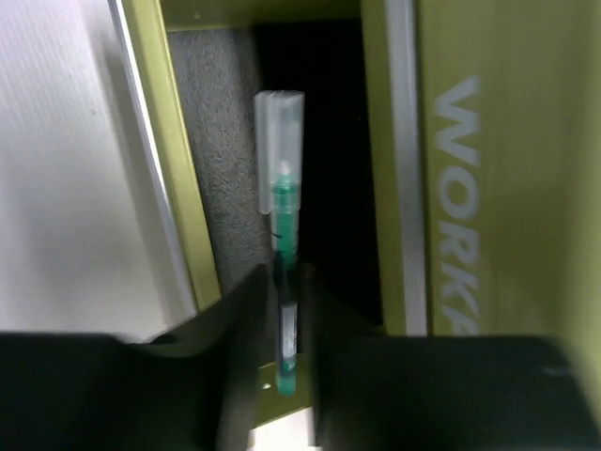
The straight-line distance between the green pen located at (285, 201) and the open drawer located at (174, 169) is 5.9 centimeters.
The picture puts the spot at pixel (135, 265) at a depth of 23.9 centimeters.
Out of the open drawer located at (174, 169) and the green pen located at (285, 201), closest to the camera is the green pen.
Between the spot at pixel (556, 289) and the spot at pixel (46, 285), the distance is 25.7 centimeters.
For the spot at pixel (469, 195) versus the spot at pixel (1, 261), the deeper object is the spot at pixel (1, 261).
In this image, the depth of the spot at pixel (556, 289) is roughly 9.9 centimeters.
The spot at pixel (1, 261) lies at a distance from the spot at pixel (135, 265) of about 7.1 centimeters.
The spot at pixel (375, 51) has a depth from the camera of 15.2 centimeters.
